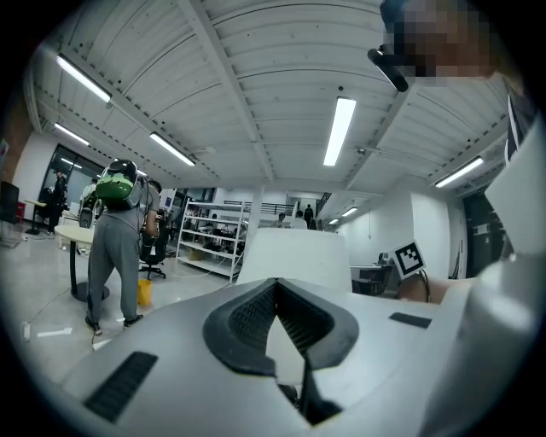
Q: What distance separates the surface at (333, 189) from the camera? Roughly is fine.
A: 328 centimetres.
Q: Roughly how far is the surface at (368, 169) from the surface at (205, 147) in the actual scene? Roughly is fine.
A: 375 centimetres.
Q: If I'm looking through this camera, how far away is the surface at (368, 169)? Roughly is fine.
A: 243 centimetres.
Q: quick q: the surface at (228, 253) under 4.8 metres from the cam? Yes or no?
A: Yes.
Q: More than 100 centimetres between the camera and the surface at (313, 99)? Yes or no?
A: Yes.
